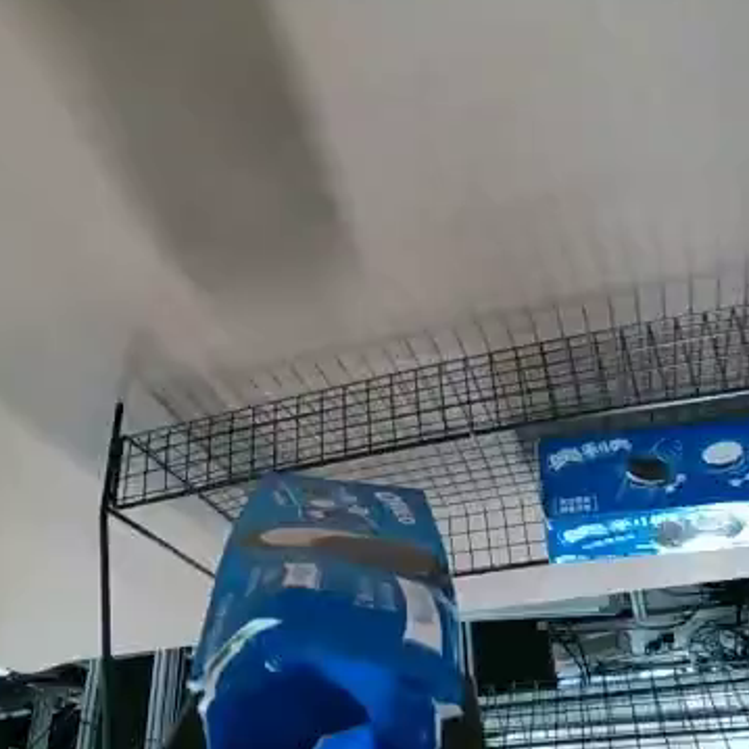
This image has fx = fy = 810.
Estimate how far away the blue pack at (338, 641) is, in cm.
15.3
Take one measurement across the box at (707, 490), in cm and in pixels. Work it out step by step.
Physical size ~ 7.2 cm
Edges: (701, 424), (713, 546)
Size in the image = sqrt((713 - 701)**2 + (546 - 424)**2) = 123 px
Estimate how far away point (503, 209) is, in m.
0.335
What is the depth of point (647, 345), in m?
0.414
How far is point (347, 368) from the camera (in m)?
0.428
